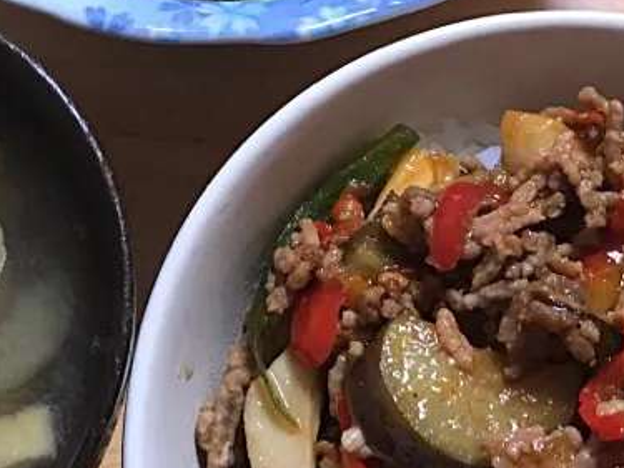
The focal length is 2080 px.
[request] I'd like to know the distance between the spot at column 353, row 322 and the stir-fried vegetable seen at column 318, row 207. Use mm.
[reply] 20 millimetres
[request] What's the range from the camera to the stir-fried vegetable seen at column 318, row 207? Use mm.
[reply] 301 millimetres
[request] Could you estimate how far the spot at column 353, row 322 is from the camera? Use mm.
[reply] 288 millimetres
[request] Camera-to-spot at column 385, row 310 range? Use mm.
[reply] 287 millimetres
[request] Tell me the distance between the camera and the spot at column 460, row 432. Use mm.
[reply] 274 millimetres
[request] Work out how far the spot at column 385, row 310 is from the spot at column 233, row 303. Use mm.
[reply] 24 millimetres
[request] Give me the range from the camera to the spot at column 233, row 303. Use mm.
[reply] 299 millimetres
